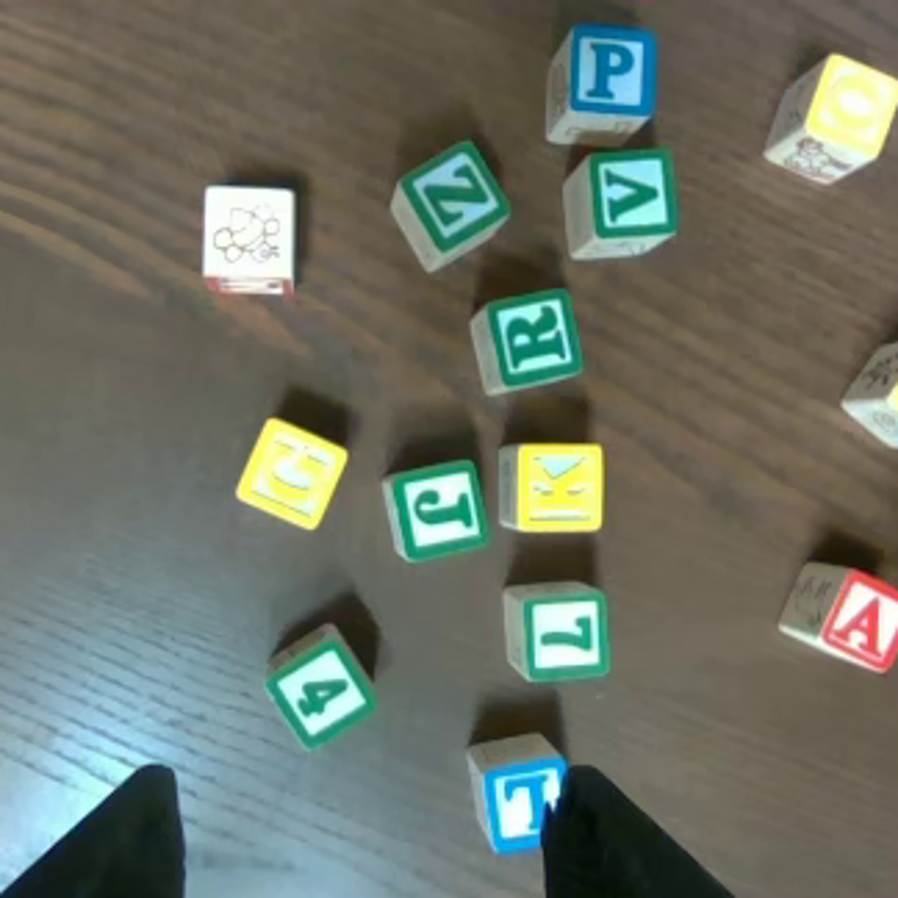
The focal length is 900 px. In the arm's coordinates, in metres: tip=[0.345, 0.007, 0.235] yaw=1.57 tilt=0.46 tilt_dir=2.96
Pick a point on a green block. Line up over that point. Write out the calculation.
Green block: pixel (436, 508)
Spot straight below the gripper: (296, 587)
Error right in the picture ≈ 0.047 m
Error up in the picture ≈ 0.030 m
Picture right, in the arm's axes = (cos(yaw), sin(yaw)) = (cos(1.57), sin(1.57)) = (0.001, 1.000)
Picture up, in the arm's axes = (-sin(yaw), cos(yaw)) = (-1.000, 0.001)
Move = error right × picture right + error up × picture up = 0.047 × (0.001, 1.000) + 0.030 × (-1.000, 0.001) = (-0.030, 0.047) m
Goal = tip + move = (0.345, 0.007) + (-0.030, 0.047) = (0.315, 0.054) m
Distance to move = √((-0.030)² + 0.047²) = 0.056 m
Lined up before moving (within 0.02 m)? 0.056 ≥ 0.02, so no
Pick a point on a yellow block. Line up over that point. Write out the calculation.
Yellow block: pixel (286, 480)
Spot straight below the gripper: (296, 587)
Error right in the picture ≈ -0.004 m
Error up in the picture ≈ 0.039 m
Picture right, in the arm's axes = (cos(yaw), sin(yaw)) = (cos(1.57), sin(1.57)) = (0.001, 1.000)
Picture up, in the arm's axes = (-sin(yaw), cos(yaw)) = (-1.000, 0.001)
Move = error right × picture right + error up × picture up = -0.004 × (0.001, 1.000) + 0.039 × (-1.000, 0.001) = (-0.039, -0.004) m
Goal = tip + move = (0.345, 0.007) + (-0.039, -0.004) = (0.306, 0.003) m
Distance to move = √((-0.039)² + (-0.004)²) = 0.039 m
Lined up before moving (within 0.02 m)? 0.039 ≥ 0.02, so no
